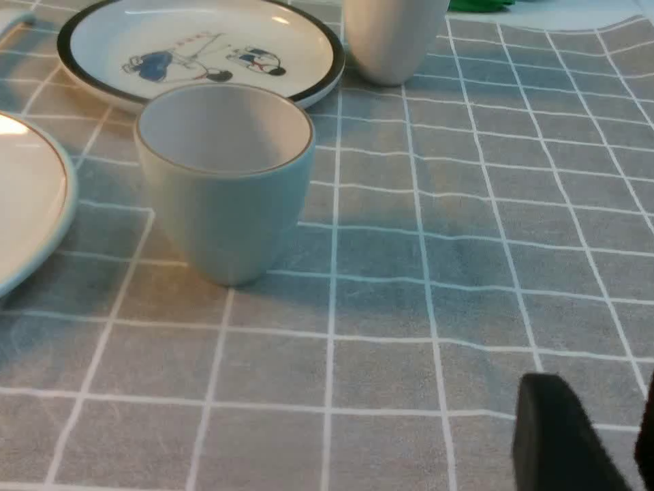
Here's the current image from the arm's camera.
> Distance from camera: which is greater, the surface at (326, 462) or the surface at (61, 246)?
The surface at (61, 246) is further.
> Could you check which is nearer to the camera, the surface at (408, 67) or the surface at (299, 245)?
The surface at (299, 245) sits closer.
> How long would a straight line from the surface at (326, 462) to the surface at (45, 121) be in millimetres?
~281 millimetres
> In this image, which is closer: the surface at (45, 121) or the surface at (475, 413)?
It's the surface at (475, 413).
